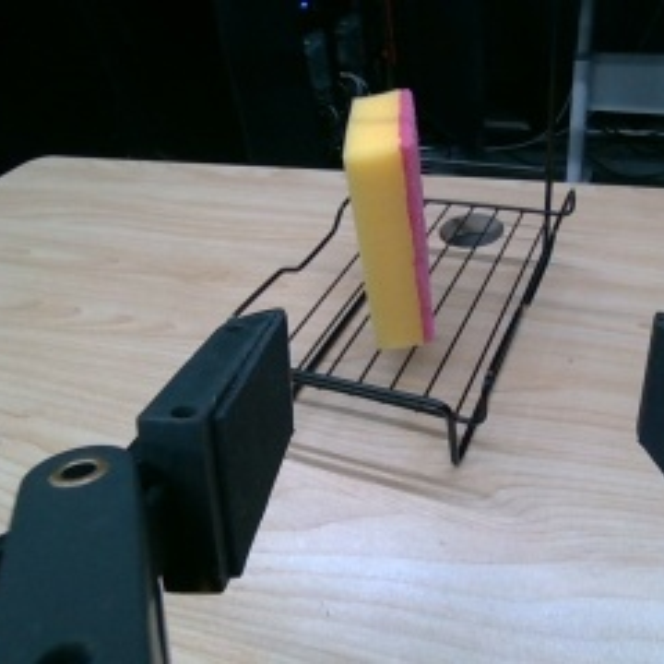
Question: If someone slid the sponge over to the rack at pixel 432,380, would it travel up or down in the frame?
[a] down
[b] up
Answer: a

Question: Estimate the width of the sponge: is it above 40 mm?
[a] No
[b] Yes
Answer: a

Question: To be horizontally centred in the wrist-camera photo, does the rack at pixel 432,380 need to move right or left?
[a] right
[b] left
Answer: b

